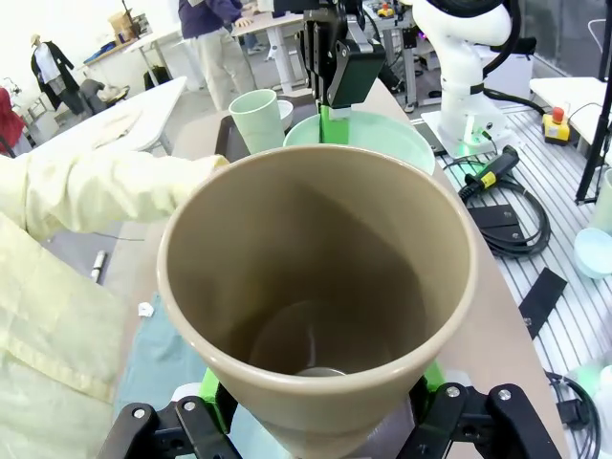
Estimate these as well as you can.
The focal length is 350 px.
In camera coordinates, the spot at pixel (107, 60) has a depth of 132 in.
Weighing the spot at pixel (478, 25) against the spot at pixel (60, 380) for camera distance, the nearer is the spot at pixel (60, 380).
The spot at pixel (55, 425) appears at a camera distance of 13 in.
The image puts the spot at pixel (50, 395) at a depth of 13 in.
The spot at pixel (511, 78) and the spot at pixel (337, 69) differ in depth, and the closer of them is the spot at pixel (337, 69).
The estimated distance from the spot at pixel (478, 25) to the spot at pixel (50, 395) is 39 in.
